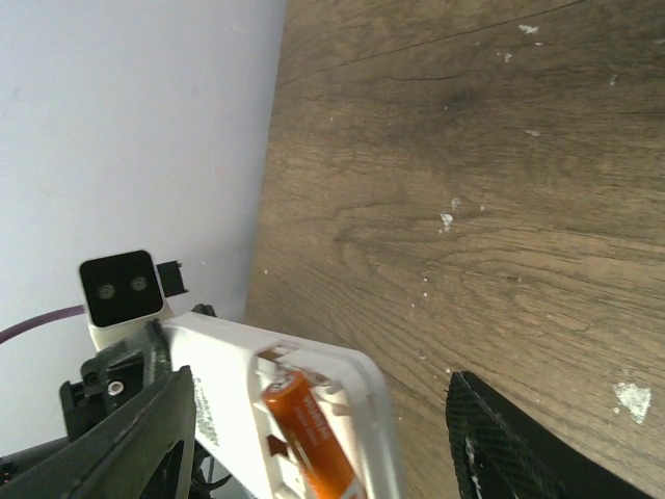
Please say distance from gripper finger tip until the orange battery at (326,468). Answer in cm. Format: JSON
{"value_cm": 1.7}
